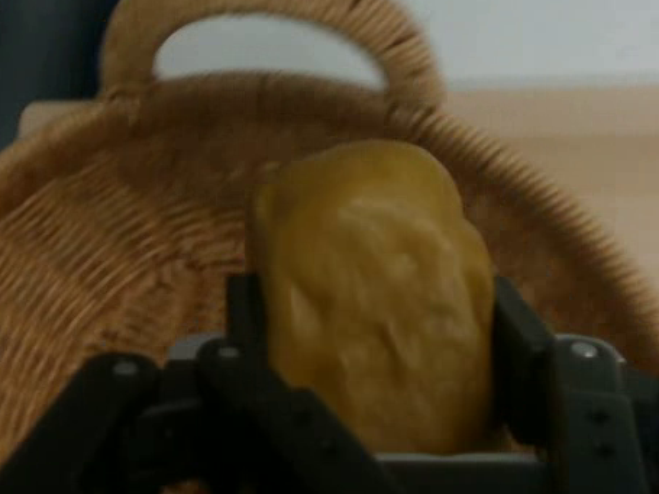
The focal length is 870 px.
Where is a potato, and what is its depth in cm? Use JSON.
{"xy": [372, 293], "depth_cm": 14.9}
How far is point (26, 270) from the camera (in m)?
0.309
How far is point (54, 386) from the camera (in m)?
0.317
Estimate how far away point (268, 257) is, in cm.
15.8
